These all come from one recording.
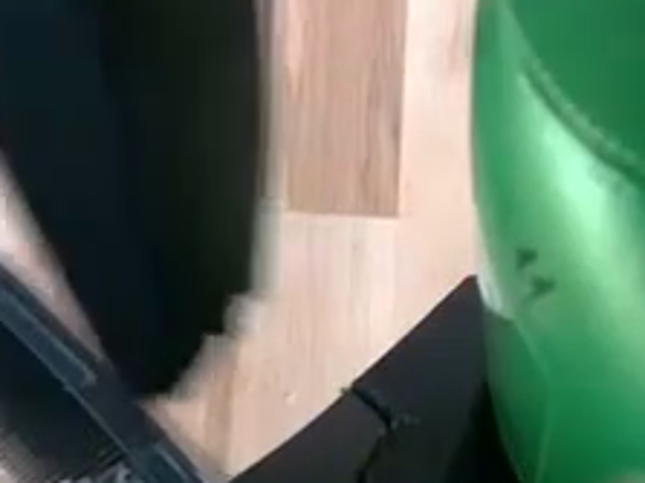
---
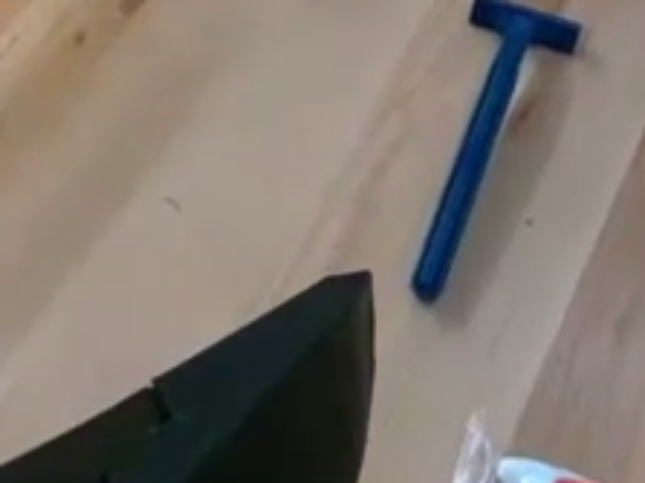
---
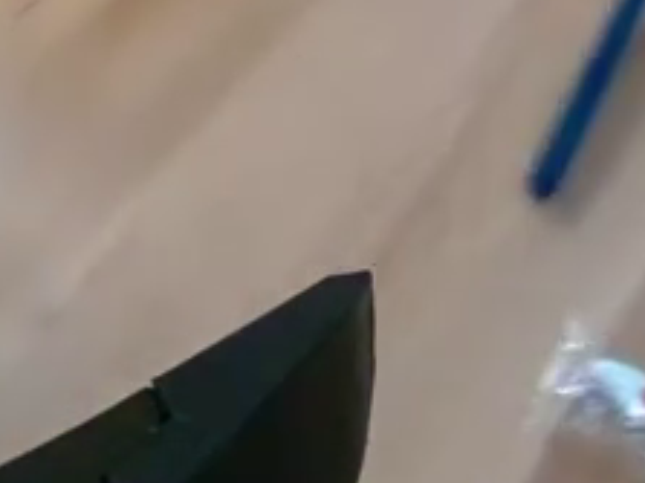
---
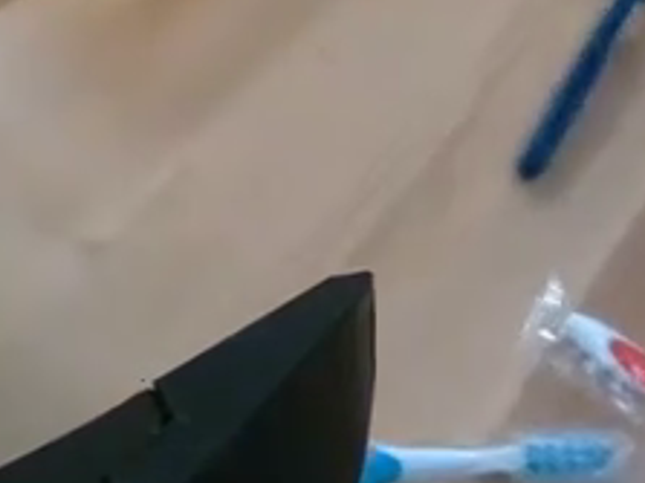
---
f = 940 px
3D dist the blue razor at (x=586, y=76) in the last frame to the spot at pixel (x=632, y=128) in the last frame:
3cm.
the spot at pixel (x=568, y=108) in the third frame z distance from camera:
29cm.
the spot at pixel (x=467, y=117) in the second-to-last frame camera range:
30cm.
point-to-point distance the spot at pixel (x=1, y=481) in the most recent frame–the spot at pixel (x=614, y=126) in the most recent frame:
31cm.
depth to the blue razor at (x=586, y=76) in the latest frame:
34cm.
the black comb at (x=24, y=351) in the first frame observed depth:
24cm.
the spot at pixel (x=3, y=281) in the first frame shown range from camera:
25cm.
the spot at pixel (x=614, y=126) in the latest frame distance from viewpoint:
34cm.
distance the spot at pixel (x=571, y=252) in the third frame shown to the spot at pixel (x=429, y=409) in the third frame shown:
6cm.
